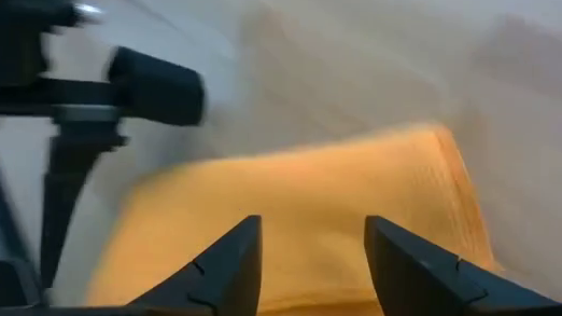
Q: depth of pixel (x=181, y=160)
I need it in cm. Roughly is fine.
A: 21 centimeters
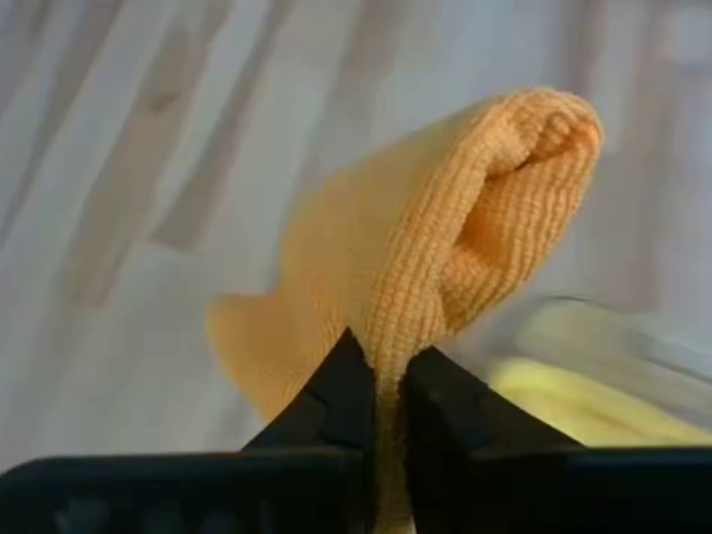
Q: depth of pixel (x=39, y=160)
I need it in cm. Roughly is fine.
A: 33 centimeters
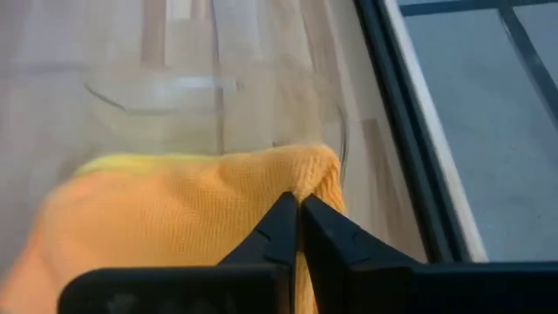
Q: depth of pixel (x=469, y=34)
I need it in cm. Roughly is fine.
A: 137 centimeters
